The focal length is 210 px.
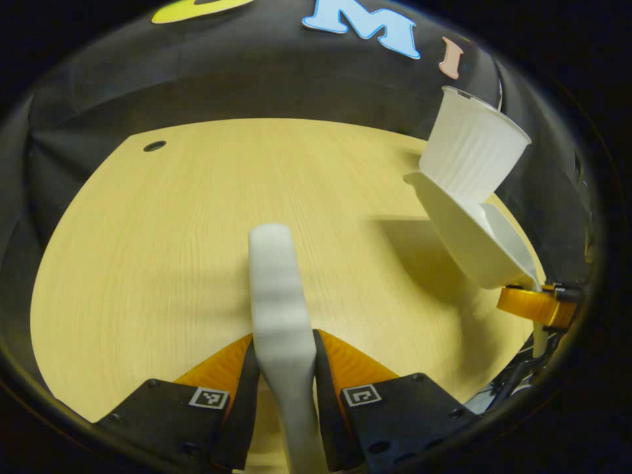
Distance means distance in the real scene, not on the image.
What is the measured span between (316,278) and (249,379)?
0.149 meters

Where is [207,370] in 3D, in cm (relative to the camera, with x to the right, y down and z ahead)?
(-5.3, 8.1, 7.8)

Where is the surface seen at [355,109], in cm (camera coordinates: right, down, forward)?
(13.4, -42.5, 51.3)

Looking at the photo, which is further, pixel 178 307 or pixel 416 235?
pixel 416 235

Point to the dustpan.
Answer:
[471,241]

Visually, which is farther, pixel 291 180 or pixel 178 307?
pixel 291 180

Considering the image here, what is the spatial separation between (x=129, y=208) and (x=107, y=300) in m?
0.168

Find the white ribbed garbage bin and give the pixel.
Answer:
(474, 154)

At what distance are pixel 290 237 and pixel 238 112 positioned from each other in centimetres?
51.0

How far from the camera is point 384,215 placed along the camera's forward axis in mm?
306

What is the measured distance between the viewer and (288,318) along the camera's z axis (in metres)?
0.119

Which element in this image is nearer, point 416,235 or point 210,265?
point 210,265

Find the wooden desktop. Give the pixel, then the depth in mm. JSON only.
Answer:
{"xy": [158, 250], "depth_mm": 198}

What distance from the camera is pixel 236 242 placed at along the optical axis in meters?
0.227

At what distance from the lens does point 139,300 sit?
0.155 m

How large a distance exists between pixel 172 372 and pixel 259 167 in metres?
0.349

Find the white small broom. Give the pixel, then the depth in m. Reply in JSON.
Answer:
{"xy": [275, 283], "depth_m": 0.133}

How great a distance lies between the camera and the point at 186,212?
0.789 feet

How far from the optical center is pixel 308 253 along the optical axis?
23.7 centimetres

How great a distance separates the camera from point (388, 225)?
29.4 centimetres

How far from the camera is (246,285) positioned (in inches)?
7.80
